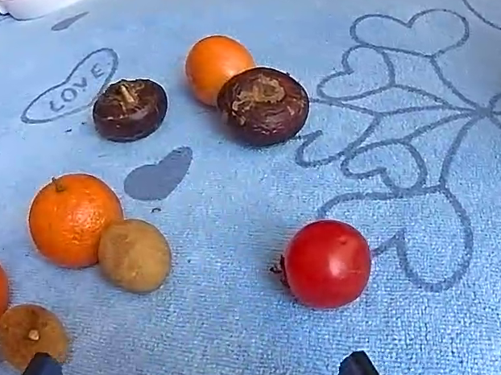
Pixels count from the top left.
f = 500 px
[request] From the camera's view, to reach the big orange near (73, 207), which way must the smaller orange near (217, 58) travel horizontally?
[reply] left
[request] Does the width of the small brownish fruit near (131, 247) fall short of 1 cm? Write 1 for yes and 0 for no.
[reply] 0
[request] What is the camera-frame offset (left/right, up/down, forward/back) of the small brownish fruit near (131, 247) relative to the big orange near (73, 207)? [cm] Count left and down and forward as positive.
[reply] [-2.4, +1.5, -1.2]
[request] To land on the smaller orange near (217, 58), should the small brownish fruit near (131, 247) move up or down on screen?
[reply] up
